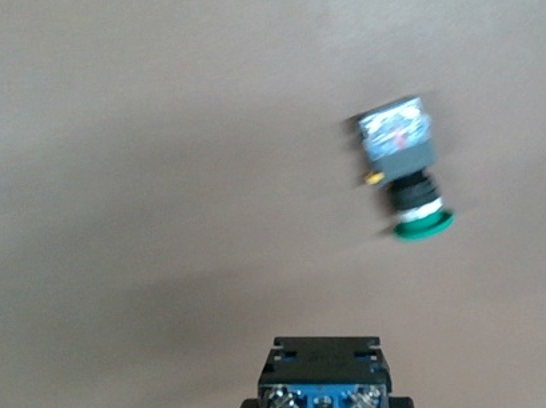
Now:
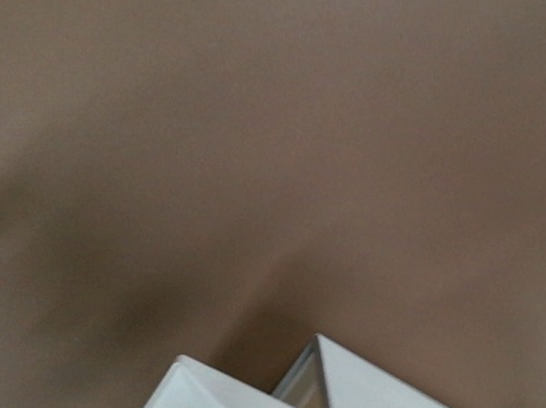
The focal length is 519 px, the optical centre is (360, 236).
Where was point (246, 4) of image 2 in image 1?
[82, 181]
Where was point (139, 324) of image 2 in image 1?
out of view
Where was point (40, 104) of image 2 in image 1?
out of view
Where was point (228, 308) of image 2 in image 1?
out of view
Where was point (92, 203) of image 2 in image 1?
out of view
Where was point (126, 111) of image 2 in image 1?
out of view
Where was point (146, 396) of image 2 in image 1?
out of view
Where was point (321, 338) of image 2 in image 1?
out of view
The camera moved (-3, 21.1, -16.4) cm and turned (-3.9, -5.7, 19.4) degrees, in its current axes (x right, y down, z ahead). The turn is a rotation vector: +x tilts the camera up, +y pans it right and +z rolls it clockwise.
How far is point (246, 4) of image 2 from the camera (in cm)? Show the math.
Match in image 1: (82, 181)
Lens distortion: small
Corrected for the turn = (82, 181) rotated by (3.9, 5.7, -19.4) degrees = (136, 232)
Parallax in y = 232 - 4 = 228 px
Pixels from centre = 232 - 236 = -4 px
Depth = (focal length * move down - pixels from centre * move ahead) / parallax = (519 * 21.1 - (-4) * (-16.4)) / 228 = (10950.9 - 65.6) / 228 = 10885.3 / 228 = 47.7 cm
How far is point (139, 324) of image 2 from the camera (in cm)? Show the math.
Match in image 1: out of view, so can't triangulate
Depth ≈ 55.4 cm
